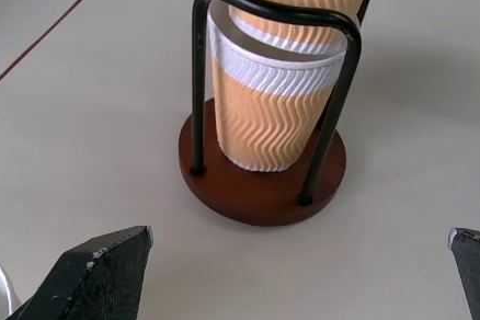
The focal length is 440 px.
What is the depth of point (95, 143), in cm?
25.3
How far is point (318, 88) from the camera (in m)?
0.196
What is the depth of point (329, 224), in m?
0.243
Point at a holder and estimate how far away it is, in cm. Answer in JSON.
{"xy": [253, 197], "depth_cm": 23.8}
